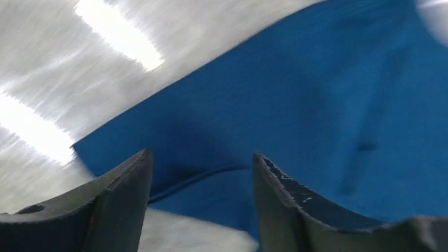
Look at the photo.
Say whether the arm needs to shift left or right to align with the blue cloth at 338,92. right
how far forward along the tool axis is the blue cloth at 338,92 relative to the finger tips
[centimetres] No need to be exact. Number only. 12
